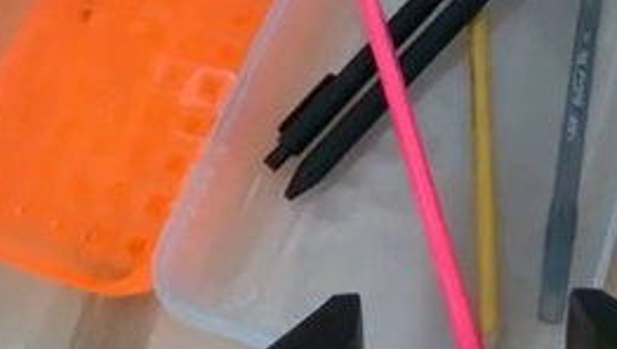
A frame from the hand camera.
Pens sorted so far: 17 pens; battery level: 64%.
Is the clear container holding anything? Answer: Yes, it is.
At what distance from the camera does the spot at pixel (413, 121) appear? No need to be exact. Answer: 0.26m
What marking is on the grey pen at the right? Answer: Small pale lettering.
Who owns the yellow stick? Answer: Can't tell from the photo.
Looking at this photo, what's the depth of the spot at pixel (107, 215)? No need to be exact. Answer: 0.29m
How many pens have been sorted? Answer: 17 pens.
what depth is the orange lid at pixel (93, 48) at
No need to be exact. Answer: 0.33m
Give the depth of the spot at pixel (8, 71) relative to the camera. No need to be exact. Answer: 0.33m
